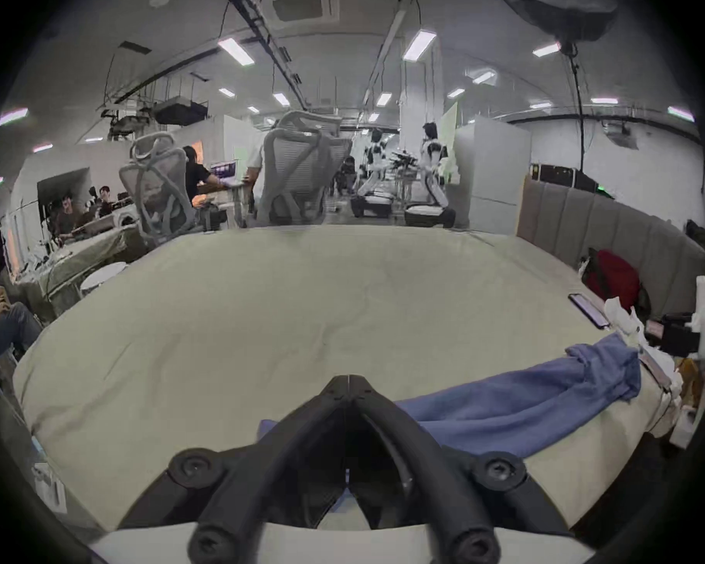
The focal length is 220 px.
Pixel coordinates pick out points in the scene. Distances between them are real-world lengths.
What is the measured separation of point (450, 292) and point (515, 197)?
10.665 feet

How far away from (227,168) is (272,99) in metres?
6.056

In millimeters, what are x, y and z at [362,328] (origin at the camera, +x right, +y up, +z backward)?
(17, -76, -357)

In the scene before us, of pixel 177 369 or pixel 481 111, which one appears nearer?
pixel 177 369

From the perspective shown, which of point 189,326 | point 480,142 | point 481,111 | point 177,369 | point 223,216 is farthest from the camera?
point 481,111

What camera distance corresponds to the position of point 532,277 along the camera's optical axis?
557 millimetres

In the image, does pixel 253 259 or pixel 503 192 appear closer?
pixel 253 259

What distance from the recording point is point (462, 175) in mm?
2854

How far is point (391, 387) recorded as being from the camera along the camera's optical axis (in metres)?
0.251

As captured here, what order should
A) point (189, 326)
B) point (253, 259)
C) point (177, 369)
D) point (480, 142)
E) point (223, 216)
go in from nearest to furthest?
point (177, 369), point (189, 326), point (253, 259), point (223, 216), point (480, 142)

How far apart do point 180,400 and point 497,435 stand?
0.357 metres

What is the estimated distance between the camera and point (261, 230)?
0.938 meters

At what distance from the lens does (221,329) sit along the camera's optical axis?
1.080ft

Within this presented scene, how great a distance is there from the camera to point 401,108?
14.609 feet

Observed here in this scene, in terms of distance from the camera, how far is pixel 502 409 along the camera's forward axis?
17.8 cm

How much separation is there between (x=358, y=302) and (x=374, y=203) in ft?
10.928

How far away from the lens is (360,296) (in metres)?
0.446

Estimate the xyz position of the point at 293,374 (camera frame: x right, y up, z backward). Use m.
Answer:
(-0.076, -0.120, -0.263)

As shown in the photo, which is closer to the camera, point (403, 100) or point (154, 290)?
point (154, 290)

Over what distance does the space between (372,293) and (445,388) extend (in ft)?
0.836

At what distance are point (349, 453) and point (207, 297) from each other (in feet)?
1.539

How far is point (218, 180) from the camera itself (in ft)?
4.561

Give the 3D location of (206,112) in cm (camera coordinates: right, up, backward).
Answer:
(-431.6, 509.8, -430.2)
